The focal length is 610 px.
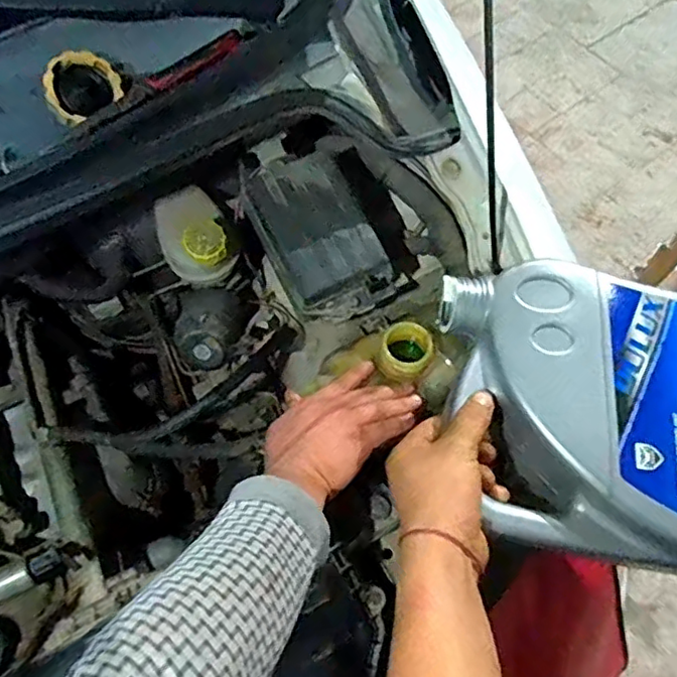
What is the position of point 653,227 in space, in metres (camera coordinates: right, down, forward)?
(0.921, -0.326, 1.783)

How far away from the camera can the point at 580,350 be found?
46.8 centimetres

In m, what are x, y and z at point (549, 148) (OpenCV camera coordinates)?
(0.668, -0.601, 1.928)

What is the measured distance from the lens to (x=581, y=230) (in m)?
1.771

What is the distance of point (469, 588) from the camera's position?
381mm

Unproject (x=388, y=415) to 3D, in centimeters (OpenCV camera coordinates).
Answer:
(4.6, 7.1, 56.3)

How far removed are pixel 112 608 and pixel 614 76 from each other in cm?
223.1

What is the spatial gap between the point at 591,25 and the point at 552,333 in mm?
2249

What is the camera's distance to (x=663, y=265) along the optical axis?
1.725 meters

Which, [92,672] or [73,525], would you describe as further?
[73,525]

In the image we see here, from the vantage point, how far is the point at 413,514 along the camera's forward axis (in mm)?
411

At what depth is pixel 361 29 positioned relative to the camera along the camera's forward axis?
2.225 ft

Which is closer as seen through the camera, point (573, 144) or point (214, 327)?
point (214, 327)

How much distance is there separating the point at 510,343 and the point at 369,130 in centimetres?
24.4

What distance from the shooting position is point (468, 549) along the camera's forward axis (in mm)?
400

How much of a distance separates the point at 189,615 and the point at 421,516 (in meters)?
0.157

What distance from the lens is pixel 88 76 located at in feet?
1.744

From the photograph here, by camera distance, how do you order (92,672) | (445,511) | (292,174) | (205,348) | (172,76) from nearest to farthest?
(92,672) → (445,511) → (172,76) → (292,174) → (205,348)

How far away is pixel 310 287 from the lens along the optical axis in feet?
1.961

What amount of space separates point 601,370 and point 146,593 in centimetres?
35.2

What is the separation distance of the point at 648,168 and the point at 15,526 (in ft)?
6.386

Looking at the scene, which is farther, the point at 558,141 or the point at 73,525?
the point at 558,141

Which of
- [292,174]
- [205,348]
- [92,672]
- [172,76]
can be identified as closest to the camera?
[92,672]
